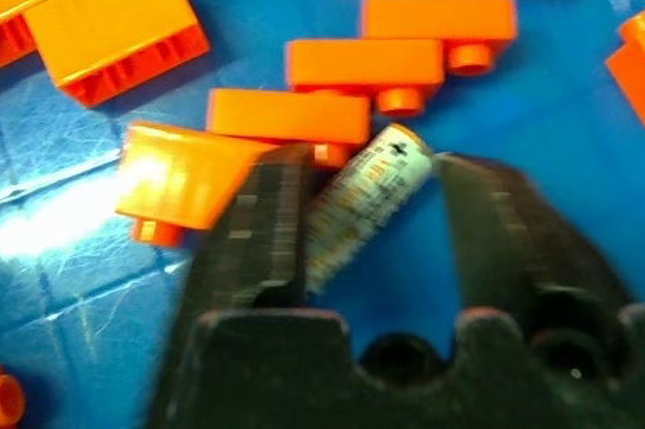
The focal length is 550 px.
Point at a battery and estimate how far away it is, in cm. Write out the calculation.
Pixel: (362, 198)
Endpoints: (329, 184), (378, 229)
Span in the image = sqrt((378 - 329)^2 + (229 - 184)^2) = 67 px
Actual span ≈ 1.3 cm
Depth = focal length * actual span / span in the image = 550 * 1.3 / 67 = 10.7 cm
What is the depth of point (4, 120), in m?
0.12
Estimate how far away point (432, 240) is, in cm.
11.5
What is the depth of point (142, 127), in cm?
10.5
